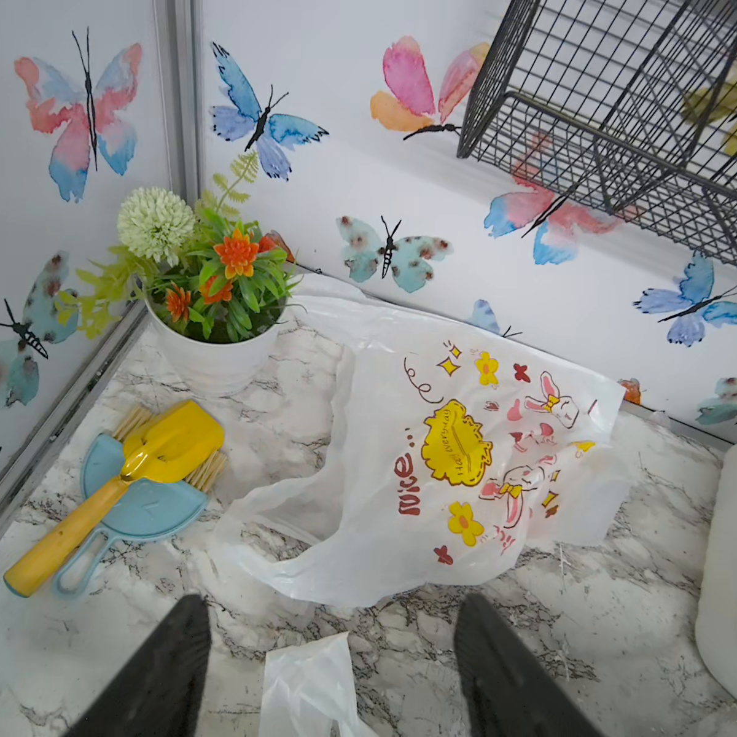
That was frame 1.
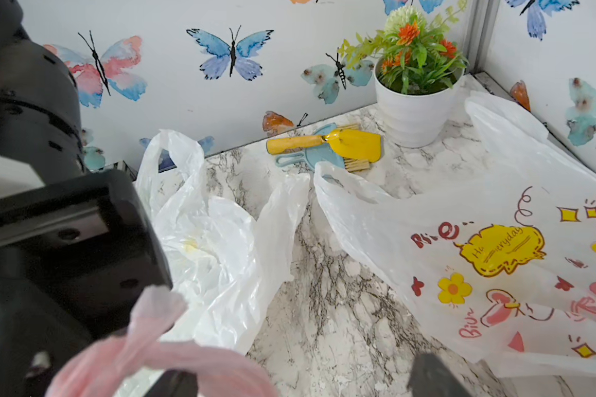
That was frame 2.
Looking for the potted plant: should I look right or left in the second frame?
Right.
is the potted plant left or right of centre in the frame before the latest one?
Left.
